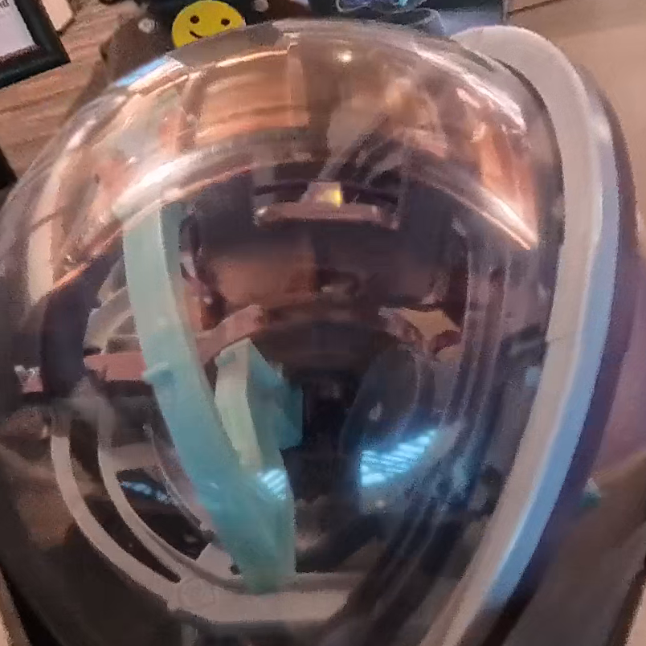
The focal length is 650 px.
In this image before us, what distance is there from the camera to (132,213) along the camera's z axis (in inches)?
4.43

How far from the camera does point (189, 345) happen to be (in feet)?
0.319

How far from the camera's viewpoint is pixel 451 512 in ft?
0.288

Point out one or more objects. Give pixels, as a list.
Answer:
- equator band [583, 322]

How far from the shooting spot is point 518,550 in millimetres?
80

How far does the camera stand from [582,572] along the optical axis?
100 mm

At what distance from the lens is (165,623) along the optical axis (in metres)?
0.095

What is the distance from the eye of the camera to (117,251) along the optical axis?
0.110 metres
